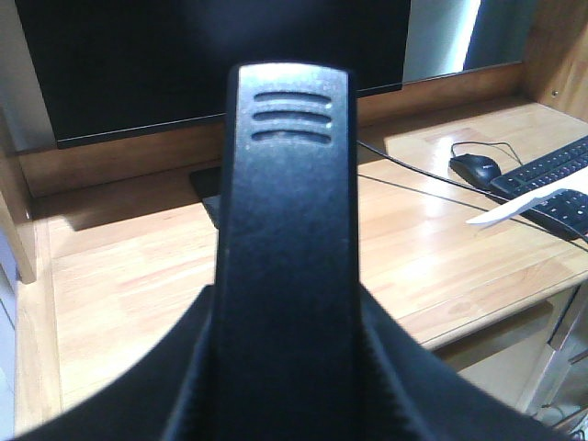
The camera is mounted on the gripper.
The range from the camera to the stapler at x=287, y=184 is 98 mm.
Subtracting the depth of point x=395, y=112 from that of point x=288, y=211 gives -902 mm.
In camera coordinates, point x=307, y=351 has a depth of 83 mm.
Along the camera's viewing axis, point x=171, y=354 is 81 mm out.
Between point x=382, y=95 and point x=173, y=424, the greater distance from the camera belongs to point x=382, y=95.
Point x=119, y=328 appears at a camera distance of 537 mm.
